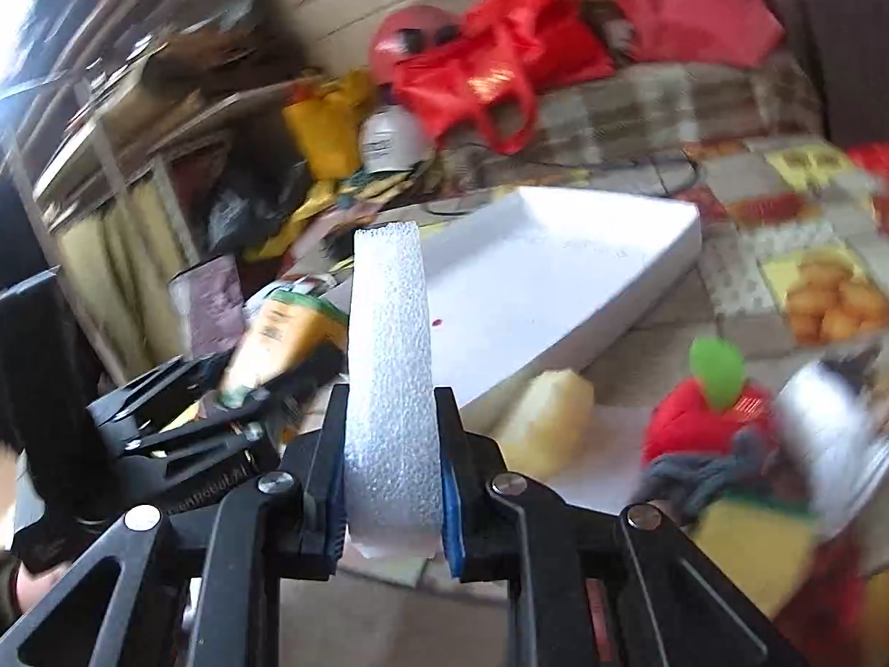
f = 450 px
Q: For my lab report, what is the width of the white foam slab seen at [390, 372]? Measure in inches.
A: 0.8in
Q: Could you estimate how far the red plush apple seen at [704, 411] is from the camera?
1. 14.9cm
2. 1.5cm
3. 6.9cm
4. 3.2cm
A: 1
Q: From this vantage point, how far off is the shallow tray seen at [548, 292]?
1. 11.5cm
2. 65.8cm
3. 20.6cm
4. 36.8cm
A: 4
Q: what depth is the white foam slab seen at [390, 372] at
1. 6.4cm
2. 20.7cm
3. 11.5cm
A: 3
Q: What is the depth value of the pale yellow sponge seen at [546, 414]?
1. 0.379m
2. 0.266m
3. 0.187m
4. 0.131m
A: 3
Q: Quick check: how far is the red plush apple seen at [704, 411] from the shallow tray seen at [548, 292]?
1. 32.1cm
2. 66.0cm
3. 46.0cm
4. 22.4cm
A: 4
